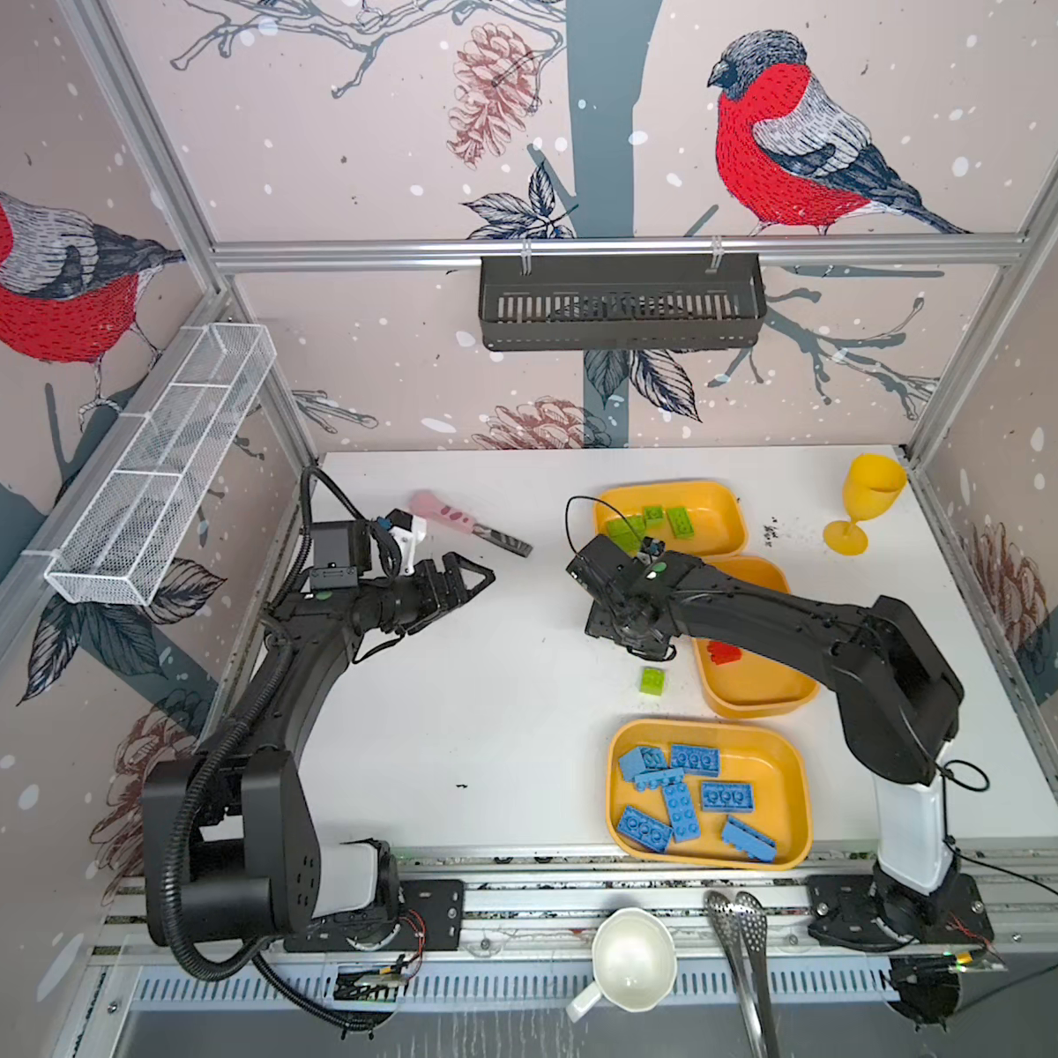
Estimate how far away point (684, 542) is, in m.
1.108
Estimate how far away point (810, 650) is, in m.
0.539
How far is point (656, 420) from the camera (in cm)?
125.2
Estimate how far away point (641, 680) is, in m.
0.928
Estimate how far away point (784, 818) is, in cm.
81.4
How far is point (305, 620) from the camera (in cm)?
60.3
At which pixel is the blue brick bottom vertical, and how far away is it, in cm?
(652, 779), 82.3 cm
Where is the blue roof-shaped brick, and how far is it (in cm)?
(635, 761), 83.1 cm
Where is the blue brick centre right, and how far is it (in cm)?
(719, 796), 81.3 cm
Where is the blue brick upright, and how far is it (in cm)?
(683, 822), 79.9 cm
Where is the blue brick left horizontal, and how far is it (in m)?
(637, 825), 0.790 m
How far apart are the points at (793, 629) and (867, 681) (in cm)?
7.8
